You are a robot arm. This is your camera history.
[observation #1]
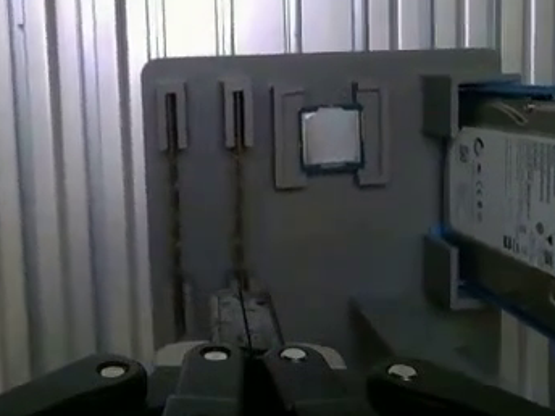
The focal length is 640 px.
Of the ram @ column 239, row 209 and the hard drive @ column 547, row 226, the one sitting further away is the ram.
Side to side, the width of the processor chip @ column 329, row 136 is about 3.4 cm.
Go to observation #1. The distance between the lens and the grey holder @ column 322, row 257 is 36.9 cm.
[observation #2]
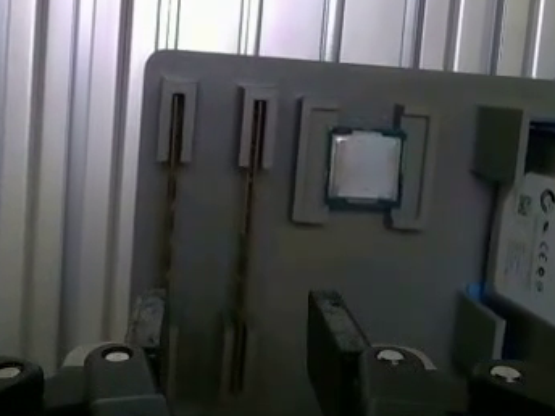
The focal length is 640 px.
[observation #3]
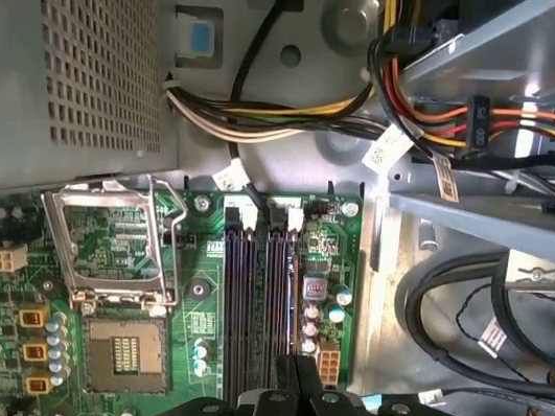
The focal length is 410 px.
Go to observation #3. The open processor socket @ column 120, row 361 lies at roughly 21.4 cm from the camera.
